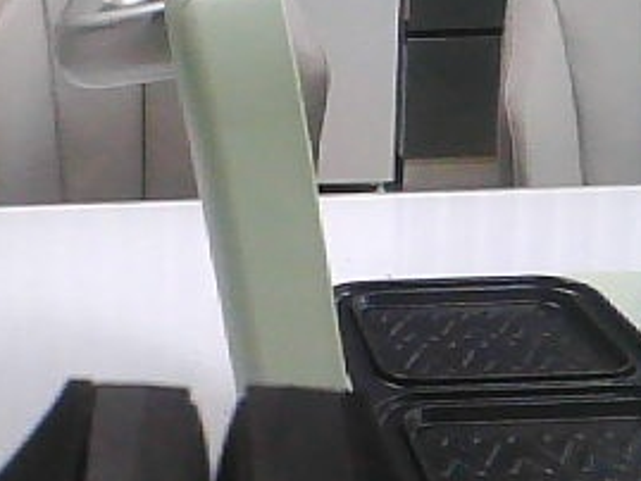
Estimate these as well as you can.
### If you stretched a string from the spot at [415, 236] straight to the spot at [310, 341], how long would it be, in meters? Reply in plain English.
0.547 m

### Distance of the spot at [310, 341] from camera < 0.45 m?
Yes.

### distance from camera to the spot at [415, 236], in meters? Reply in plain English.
About 0.877 m from the camera.

